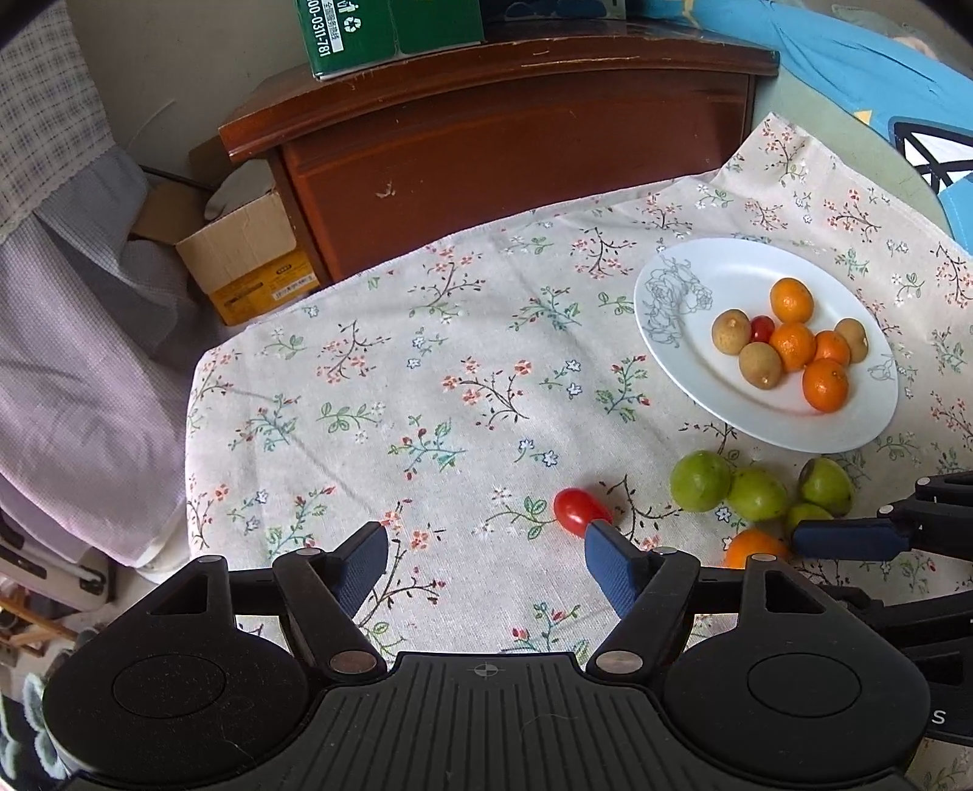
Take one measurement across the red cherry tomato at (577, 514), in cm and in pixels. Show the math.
True size ≈ 2.0 cm
Edge pixels: (566, 529), (593, 497)
Size in pixels = sqrt((593 - 566)^2 + (529 - 497)^2) = 42 px
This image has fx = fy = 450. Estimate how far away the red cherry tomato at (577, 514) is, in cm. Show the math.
Distance from the camera = focal length * true size / size in pixels = 450 * 2.0 / 42 = 21.4 cm
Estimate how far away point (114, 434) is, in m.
0.37
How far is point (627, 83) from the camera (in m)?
0.28
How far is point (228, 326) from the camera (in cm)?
46.5
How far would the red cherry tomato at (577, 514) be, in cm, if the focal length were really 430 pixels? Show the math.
Distance from the camera = focal length * true size / size in pixels = 430 * 2.0 / 42 = 20.5 cm
